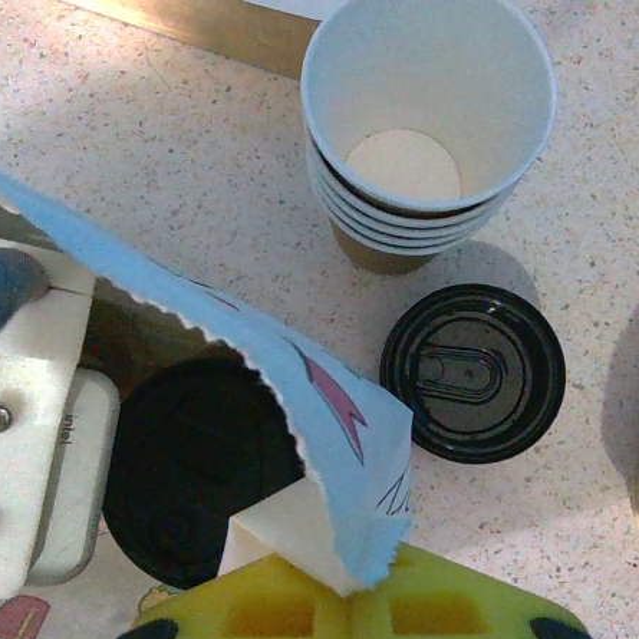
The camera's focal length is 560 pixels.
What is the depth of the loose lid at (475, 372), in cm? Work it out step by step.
Physical span ~ 9.0 cm
Edges: (429, 293), (522, 452)
Span in pixels = sqrt((522 - 429)**2 + (452 - 293)**2) = 184 px
Distance = focal length * physical span / span in pixels = 560 * 9.0 / 184 = 27.4 cm
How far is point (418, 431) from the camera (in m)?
0.285
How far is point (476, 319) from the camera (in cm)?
29.5
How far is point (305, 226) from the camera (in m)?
0.331
